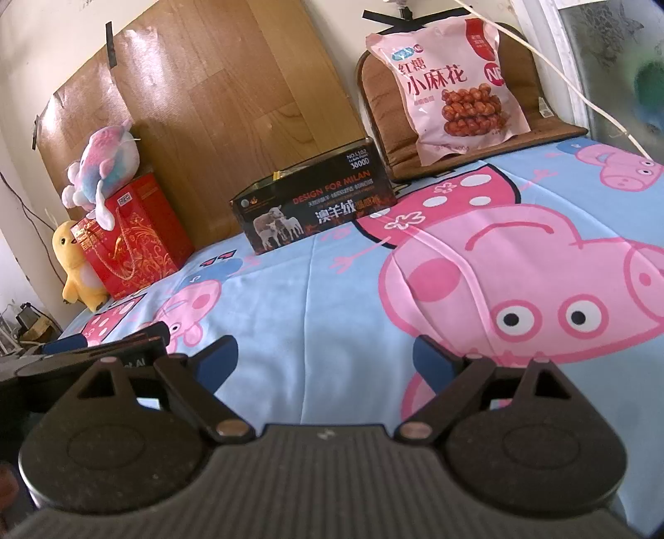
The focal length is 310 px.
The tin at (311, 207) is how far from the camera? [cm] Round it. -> 38 centimetres
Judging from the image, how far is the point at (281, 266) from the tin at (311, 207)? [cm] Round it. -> 9 centimetres
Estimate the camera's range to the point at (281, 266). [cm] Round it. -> 34 centimetres
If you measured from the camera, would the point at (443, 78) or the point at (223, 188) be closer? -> The point at (443, 78)
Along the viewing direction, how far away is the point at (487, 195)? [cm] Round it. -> 28 centimetres
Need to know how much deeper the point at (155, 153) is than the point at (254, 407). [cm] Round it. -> 36 centimetres
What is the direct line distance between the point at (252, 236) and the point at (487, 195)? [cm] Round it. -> 29 centimetres
